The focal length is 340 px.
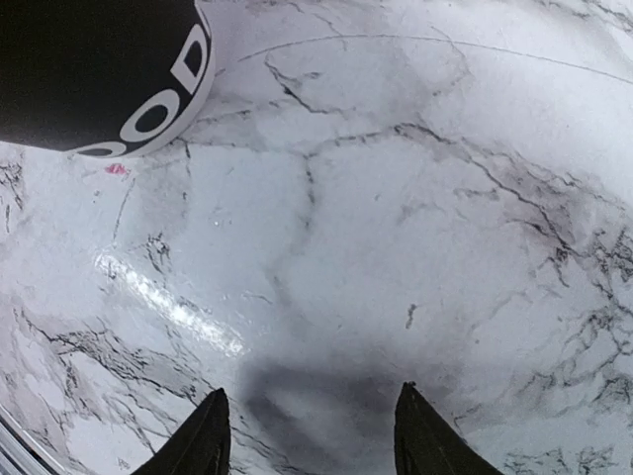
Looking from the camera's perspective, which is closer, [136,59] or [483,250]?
[136,59]

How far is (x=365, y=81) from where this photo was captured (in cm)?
10.2

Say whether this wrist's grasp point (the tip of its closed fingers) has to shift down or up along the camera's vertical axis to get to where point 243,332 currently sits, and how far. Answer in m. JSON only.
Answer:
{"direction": "up", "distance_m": 0.021}

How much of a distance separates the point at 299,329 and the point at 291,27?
0.102m

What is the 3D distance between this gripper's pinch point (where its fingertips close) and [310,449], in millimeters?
22

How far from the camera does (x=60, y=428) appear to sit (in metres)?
0.109

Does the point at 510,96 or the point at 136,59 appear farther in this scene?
the point at 510,96

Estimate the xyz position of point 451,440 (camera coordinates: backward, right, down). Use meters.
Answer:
(-0.063, 0.032, 0.047)

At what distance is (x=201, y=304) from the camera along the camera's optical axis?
0.104 meters

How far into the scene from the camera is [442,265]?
9.8cm

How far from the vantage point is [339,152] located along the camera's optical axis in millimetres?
102

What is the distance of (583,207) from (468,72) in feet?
0.207

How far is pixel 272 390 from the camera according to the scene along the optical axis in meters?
0.102

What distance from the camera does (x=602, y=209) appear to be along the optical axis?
0.093 metres

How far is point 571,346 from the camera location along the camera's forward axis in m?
0.093

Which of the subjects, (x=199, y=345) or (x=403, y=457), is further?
(x=199, y=345)

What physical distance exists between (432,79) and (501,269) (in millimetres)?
66

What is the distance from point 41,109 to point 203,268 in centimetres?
6.8

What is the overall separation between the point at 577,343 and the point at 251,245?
0.121 meters

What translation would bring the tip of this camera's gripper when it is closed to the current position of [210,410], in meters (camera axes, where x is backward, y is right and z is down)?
(0.015, -0.027, -0.006)

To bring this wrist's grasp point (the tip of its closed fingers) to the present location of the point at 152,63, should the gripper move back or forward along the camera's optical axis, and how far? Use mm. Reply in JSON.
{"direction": "back", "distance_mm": 24}

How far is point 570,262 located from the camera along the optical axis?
3.71 inches

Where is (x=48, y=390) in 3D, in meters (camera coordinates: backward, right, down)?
(-0.110, -0.115, 0.069)

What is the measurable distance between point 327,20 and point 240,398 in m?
0.132

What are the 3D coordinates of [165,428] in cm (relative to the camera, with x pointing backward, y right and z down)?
(-10.5, -5.3, 7.2)
